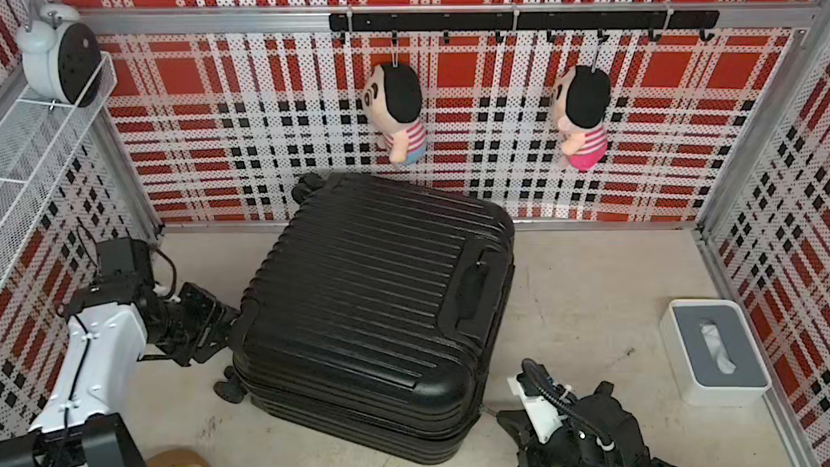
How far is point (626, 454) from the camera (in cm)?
62.8
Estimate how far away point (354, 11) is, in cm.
90.3
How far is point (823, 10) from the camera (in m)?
0.892
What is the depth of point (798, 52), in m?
0.948
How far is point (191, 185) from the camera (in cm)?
120.7
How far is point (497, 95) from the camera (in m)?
1.058
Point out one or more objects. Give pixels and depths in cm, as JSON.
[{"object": "white grey tissue box", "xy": [714, 358], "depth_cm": 97.0}, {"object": "white alarm clock", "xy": [62, 54], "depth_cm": 79.5}]
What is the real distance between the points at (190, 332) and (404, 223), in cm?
37.2
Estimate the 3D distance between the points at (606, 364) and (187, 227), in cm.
90.5
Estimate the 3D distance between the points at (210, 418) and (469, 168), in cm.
68.4
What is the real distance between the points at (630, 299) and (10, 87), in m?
1.067
